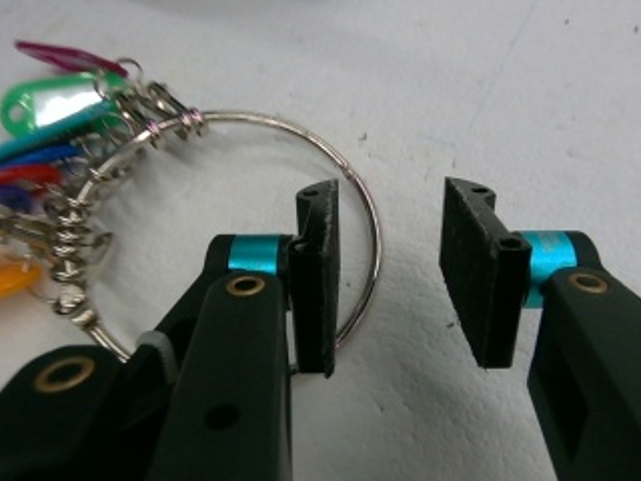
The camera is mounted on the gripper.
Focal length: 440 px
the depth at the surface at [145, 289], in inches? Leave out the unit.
5.1
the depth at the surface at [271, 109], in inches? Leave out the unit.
6.4
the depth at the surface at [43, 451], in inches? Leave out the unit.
1.9
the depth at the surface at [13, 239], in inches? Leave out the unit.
5.1
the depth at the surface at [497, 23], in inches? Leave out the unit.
6.7
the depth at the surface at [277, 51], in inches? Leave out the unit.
7.0
